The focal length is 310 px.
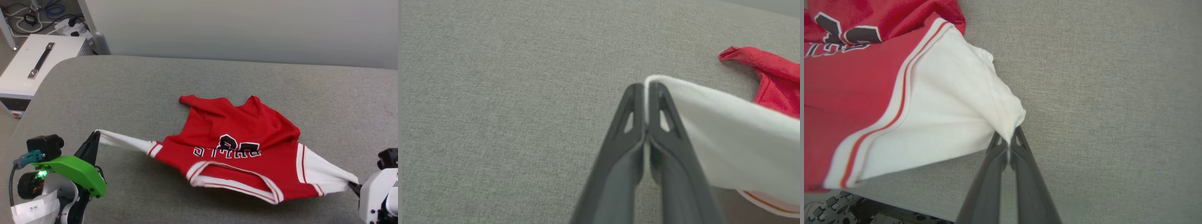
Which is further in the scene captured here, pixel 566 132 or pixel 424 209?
pixel 566 132

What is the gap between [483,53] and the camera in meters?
0.310

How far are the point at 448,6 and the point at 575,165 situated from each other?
24.3 centimetres

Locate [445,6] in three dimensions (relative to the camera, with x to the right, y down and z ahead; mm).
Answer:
(-175, -120, 351)

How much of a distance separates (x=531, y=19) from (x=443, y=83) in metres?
0.114

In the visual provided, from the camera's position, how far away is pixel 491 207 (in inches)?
9.14

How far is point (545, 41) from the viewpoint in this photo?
32.4 cm

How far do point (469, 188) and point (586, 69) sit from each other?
0.142m

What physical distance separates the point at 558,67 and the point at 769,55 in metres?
0.220

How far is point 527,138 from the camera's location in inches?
10.28

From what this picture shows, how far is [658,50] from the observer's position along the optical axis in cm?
33.4

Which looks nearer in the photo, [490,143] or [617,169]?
[617,169]

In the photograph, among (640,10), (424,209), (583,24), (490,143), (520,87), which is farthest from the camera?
(640,10)

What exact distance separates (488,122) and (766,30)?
0.362m

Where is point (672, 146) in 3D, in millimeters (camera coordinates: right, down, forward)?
(18, 8, 77)

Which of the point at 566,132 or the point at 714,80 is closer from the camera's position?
the point at 566,132

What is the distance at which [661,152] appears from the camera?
7.8 centimetres

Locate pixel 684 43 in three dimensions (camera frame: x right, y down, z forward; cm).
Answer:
(9.7, -8.1, 34.6)

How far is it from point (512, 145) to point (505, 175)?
2.4cm

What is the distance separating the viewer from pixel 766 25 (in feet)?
1.319

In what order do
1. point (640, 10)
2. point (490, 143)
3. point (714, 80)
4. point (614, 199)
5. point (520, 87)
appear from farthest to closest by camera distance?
point (640, 10) > point (714, 80) > point (520, 87) > point (490, 143) > point (614, 199)

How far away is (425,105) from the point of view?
27.1 cm

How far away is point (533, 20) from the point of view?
34.3 cm
